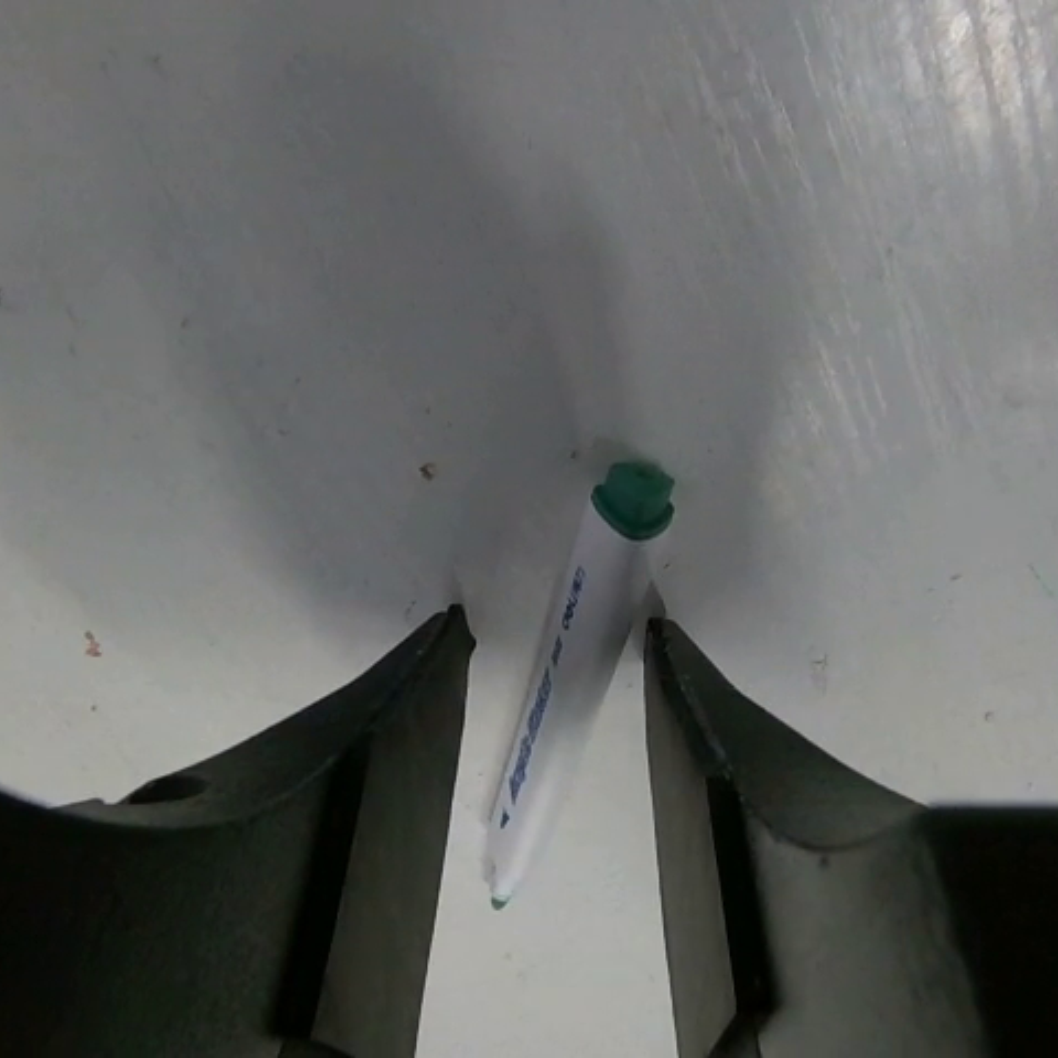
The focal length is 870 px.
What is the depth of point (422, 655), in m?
0.120
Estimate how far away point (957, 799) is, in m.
0.174
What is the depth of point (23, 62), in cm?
10.3
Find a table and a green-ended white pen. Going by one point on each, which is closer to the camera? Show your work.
Table: at (221, 265), depth ≈ 11.6 cm
Green-ended white pen: at (567, 706), depth ≈ 15.3 cm
Depths: 11.6 < 15.3
Answer: table
